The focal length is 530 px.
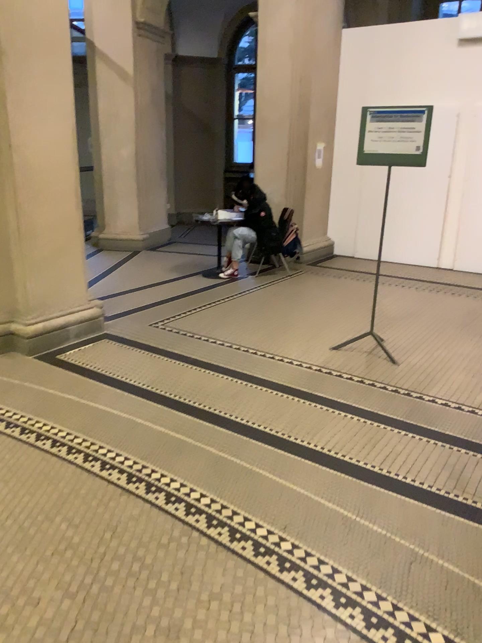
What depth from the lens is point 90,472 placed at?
258 cm

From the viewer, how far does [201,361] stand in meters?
3.94

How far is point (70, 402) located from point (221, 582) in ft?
5.67

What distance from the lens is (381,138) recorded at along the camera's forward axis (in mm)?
3787

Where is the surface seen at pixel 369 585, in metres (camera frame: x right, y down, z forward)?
(0.47, 0.98, 1.94)

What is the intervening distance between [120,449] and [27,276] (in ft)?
6.06

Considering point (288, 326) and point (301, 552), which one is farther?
point (288, 326)

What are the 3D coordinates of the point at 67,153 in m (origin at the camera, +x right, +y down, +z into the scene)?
(-1.31, -1.22, 4.04)

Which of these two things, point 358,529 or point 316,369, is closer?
point 358,529

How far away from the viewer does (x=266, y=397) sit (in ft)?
11.2

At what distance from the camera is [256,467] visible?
266 cm

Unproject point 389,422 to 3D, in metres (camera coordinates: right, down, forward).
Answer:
(0.88, 0.63, 3.13)

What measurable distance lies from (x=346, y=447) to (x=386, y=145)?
2168mm

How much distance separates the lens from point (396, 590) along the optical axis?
1.92 metres

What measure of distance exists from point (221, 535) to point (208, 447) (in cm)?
69

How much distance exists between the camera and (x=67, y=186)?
13.4ft

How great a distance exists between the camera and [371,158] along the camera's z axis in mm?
3861

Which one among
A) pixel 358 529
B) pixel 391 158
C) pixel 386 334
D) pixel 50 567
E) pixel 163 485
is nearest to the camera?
pixel 50 567

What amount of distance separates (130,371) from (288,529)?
6.13ft

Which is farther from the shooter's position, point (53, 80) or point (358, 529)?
point (53, 80)

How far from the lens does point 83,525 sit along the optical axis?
7.27 ft

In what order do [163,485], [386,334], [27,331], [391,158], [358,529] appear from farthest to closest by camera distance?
1. [386,334]
2. [27,331]
3. [391,158]
4. [163,485]
5. [358,529]

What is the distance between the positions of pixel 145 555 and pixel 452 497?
1396 millimetres
